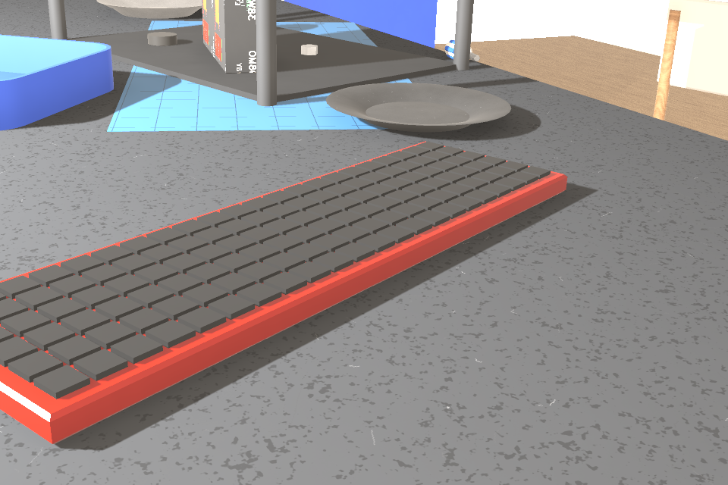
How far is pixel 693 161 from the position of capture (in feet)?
2.477

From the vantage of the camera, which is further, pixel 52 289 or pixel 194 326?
pixel 52 289

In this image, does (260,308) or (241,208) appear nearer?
(260,308)

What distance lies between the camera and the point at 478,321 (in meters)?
0.467

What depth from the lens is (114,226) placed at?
1.887ft

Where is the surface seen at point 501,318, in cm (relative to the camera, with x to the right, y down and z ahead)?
(7.2, 4.0, 47.1)

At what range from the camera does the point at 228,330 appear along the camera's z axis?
42.0 cm

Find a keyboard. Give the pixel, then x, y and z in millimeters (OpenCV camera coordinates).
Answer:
(236, 278), at (-66, 19, 467)

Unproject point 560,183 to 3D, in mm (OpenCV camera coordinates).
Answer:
(144, -44, 657)

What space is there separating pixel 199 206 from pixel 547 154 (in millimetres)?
311

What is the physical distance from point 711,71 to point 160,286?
194.7cm

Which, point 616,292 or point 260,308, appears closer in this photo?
point 260,308

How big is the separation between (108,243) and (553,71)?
5408 millimetres

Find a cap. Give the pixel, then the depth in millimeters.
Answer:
(162, 39), 1143 millimeters

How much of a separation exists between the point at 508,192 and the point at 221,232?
207 mm

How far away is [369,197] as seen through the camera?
59.2 centimetres

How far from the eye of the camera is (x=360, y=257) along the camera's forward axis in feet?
1.641

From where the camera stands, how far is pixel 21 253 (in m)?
0.531

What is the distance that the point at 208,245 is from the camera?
507 millimetres
